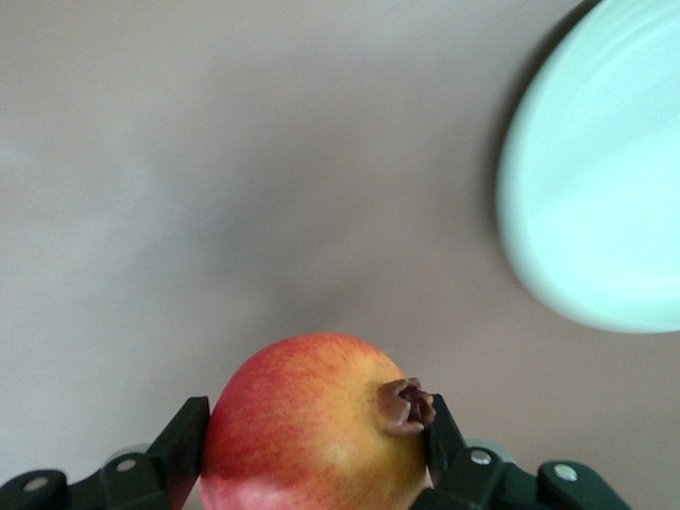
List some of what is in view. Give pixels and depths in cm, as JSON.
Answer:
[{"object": "round red fruit", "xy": [315, 426], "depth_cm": 11.8}, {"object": "pale green plate", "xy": [600, 191], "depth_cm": 25.3}]

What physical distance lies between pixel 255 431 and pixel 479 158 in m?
0.21

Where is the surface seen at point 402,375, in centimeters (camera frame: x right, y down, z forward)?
(2.1, 4.1, 14.2)

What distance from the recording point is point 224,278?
305 millimetres

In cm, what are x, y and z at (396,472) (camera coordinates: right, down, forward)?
(1.6, 6.4, 12.1)

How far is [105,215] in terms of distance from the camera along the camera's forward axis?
0.29 m

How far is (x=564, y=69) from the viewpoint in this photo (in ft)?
0.71

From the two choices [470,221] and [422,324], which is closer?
[470,221]

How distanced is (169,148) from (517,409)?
33.5cm

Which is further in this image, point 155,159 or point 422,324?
point 422,324

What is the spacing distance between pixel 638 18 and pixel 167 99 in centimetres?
26.5

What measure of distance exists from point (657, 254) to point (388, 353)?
0.643 feet

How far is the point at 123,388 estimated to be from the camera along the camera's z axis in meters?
0.36

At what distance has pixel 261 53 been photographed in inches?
9.31

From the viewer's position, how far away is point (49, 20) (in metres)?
0.24

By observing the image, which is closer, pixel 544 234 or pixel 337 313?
pixel 544 234

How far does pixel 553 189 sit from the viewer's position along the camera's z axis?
9.87 inches

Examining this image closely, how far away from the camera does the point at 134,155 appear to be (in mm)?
268
